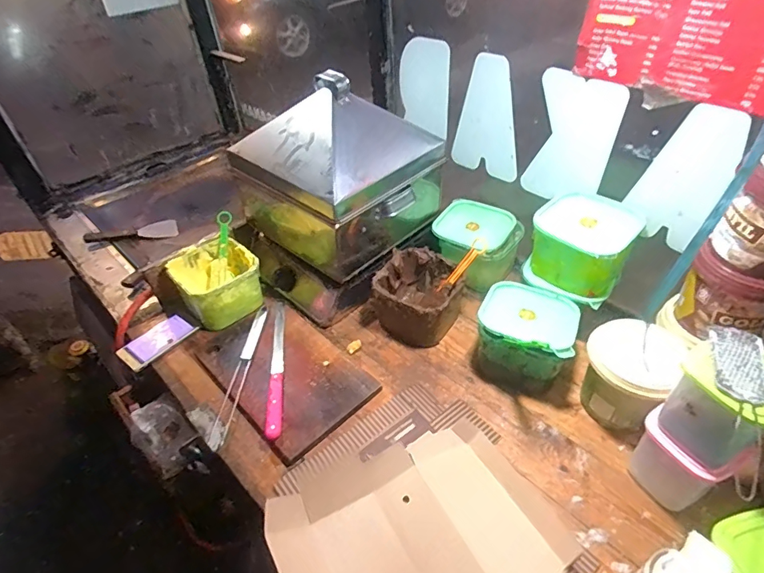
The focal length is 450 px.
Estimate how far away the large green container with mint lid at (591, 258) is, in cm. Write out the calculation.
Edge pixels: (599, 195), (562, 294)
Actual size ~ 18.1 cm
Apparent size = sqrt((599 - 562)**2 + (294 - 195)**2) = 106 px
Distance from the camera = focal length * actual size / apparent size = 450 * 18.1 / 106 = 76.8 cm
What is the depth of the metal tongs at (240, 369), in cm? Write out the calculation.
Edge pixels: (267, 307), (213, 448)
Actual size ~ 26.4 cm
Apparent size = sqrt((267 - 213)**2 + (448 - 307)**2) = 151 px
Distance from the camera = focal length * actual size / apparent size = 450 * 26.4 / 151 = 78.7 cm
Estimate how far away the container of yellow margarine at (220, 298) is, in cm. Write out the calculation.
Edge pixels: (183, 302), (258, 259)
Actual size ~ 17.2 cm
Apparent size = sqrt((258 - 183)**2 + (302 - 259)**2) = 86 px
Distance from the camera = focal length * actual size / apparent size = 450 * 17.2 / 86 = 90.0 cm
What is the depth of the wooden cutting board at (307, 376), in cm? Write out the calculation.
Edge pixels: (243, 319), (336, 429)
Actual size ~ 25.0 cm
Apparent size = sqrt((336 - 243)**2 + (429 - 319)**2) = 144 px
Distance from the camera = focal length * actual size / apparent size = 450 * 25.0 / 144 = 78.1 cm
